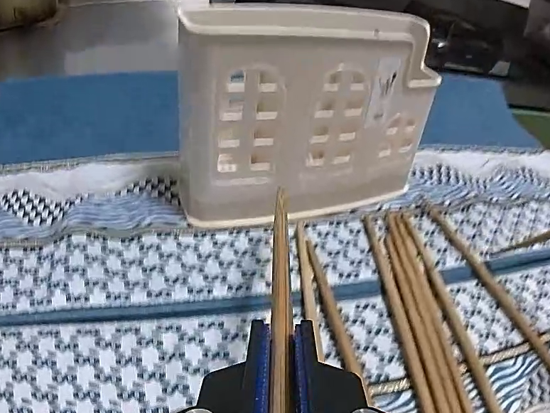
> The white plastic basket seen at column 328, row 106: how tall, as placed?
Its top is 14.2 cm up.
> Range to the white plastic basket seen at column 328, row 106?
Estimated at 27.8 cm.
